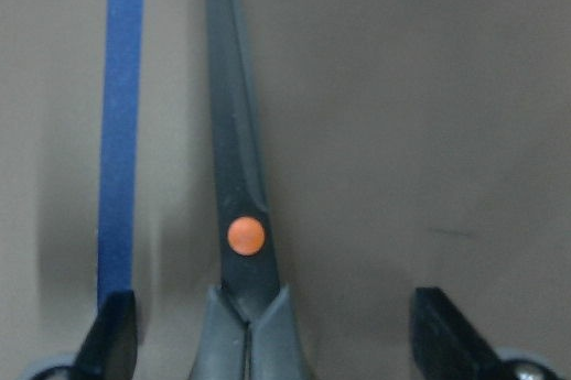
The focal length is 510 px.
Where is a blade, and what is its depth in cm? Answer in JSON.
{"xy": [249, 278], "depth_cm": 14.1}
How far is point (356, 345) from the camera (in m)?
0.149
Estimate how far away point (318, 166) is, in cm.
14.6
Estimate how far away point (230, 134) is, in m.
0.143
